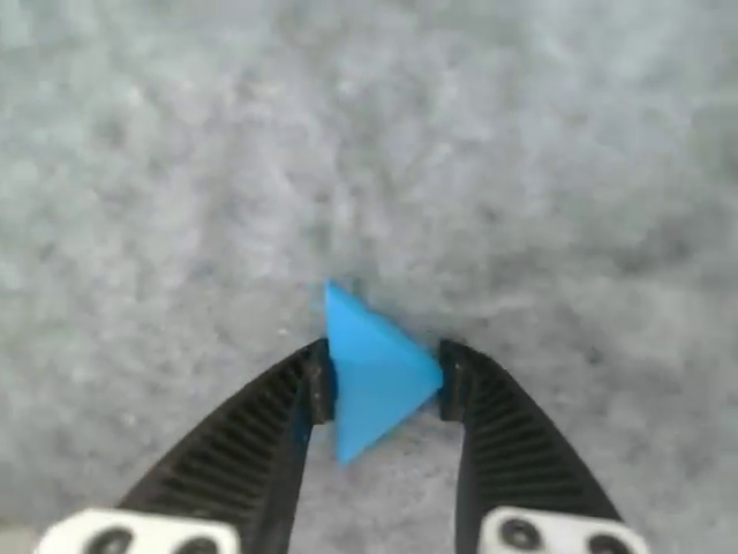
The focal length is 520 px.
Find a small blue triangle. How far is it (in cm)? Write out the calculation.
Position in the image: (366, 347)
Edges: (335, 371), (437, 362)
Span in the image = sqrt((437 - 335)^2 + (371 - 362)^2) = 102 px
Real span: about 2.4 cm
Depth = focal length * real span / span in the image = 520 * 2.4 / 102 = 12.2 cm
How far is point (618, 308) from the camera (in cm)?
11.7
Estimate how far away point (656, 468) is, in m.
0.134
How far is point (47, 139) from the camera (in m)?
0.110
